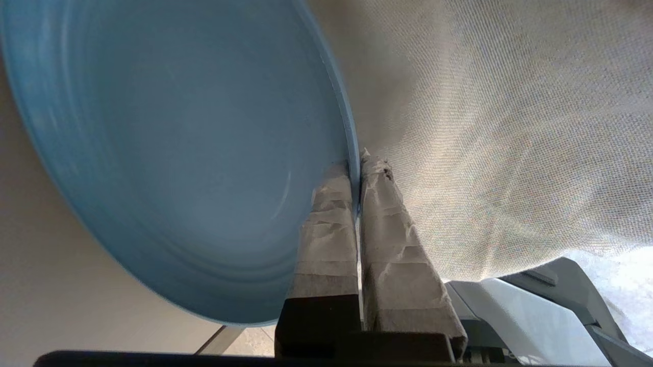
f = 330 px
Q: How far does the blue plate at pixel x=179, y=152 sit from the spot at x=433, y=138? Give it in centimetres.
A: approx. 15.2 cm
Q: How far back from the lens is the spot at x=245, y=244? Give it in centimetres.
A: approx. 20.1 cm
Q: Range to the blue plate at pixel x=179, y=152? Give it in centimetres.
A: approx. 19.8 cm
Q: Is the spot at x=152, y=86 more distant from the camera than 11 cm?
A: yep
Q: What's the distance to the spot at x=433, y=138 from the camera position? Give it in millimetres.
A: approx. 114 mm
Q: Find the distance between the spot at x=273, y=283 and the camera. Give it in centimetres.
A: approx. 19.0 cm
